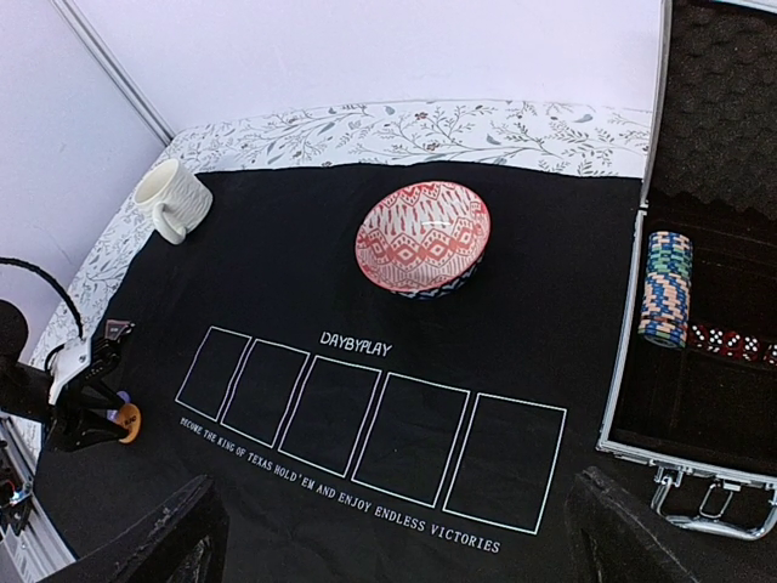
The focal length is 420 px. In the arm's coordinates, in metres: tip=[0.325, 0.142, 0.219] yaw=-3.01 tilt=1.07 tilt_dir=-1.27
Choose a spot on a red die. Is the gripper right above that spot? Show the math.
Red die: at (732, 349)
Spot straight below the gripper: (486, 520)
Error right in the image ≈ 0.210 m
Error up in the image ≈ 0.082 m
Image right, in the arm's axes = (cos(yaw), sin(yaw)) = (cos(-3.01), sin(-3.01)) = (-0.991, -0.131)
Image up, in the arm's axes = (-sin(yaw), cos(yaw)) = (0.131, -0.991)
Move = error right * image right + error up * image up = 0.210 * (-0.991, -0.131) + 0.082 * (0.131, -0.991) = (-0.197, -0.109) m
New position = tip + move = (0.325, 0.142) + (-0.197, -0.109) = (0.128, 0.033) m
Distance to move = sqrt((-0.197)^2 + (-0.109)^2) = 0.225 m
Lined up (within 0.02 m)? 0.225 >= 0.02, so no
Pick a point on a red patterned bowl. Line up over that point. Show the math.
Red patterned bowl: at (421, 239)
Spot straight below the gripper: (486, 520)
Error right in the image ≈ -0.028 m
Error up in the image ≈ 0.252 m
Image right, in the arm's axes = (cos(yaw), sin(yaw)) = (cos(-3.01), sin(-3.01)) = (-0.991, -0.131)
Image up, in the arm's axes = (-sin(yaw), cos(yaw)) = (0.131, -0.991)
Move = error right * image right + error up * image up = -0.028 * (-0.991, -0.131) + 0.252 * (0.131, -0.991) = (0.061, -0.246) m
New position = tip + move = (0.325, 0.142) + (0.061, -0.246) = (0.386, -0.104) m
Distance to move = sqrt(0.061^2 + (-0.246)^2) = 0.253 m
Lined up already (within 0.02 m)? 0.253 >= 0.02, so no
